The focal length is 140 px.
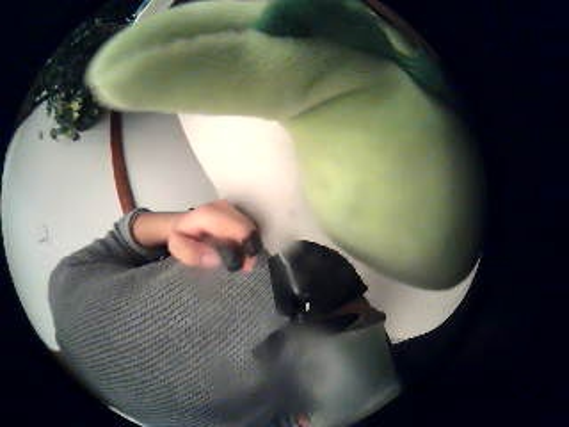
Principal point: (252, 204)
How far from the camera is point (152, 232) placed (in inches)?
8.14
